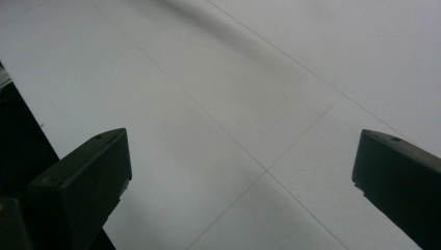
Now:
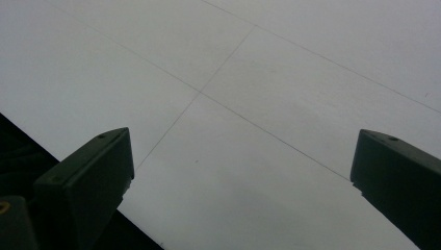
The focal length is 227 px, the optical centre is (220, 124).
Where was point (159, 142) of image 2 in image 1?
[209, 225]
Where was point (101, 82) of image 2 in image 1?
[156, 133]
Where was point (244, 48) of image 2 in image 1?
[326, 122]
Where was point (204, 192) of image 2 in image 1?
out of view
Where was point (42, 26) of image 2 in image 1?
[109, 55]
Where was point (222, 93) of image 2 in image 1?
[291, 176]
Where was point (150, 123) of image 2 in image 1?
[202, 197]
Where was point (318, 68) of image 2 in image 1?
hidden
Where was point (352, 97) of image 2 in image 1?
out of view
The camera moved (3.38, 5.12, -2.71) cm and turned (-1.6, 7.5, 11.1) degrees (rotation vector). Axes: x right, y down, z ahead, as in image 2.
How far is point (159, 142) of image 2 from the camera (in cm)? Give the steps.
Same point in image 1: (209, 225)
Lens distortion: small
With the camera's turn undone = (209, 225) rotated by (1.6, -7.5, -11.1) degrees = (199, 222)
Parallax in y = 222 - 142 = 80 px
Pixels from centre = 222 - 124 = 98 px
Depth = (focal length * move down - pixels from centre * move ahead) / parallax = (227 * 5.12 - 98 * (-2.71)) / 80 = (1162.24 - (-265.58)) / 80 = 1427.82 / 80 = 17.8 cm
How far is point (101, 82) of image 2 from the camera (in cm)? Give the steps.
Same point in image 1: (156, 133)
Lens distortion: small
With the camera's turn undone = (156, 133) rotated by (1.6, -7.5, -11.1) degrees = (125, 143)
Parallax in y = 143 - 82 = 61 px
Pixels from centre = 143 - 124 = 19 px
Depth = (focal length * move down - pixels from centre * move ahead) / parallax = (227 * 5.12 - 19 * (-2.71)) / 61 = (1162.24 - (-51.49)) / 61 = 1213.73 / 61 = 19.9 cm
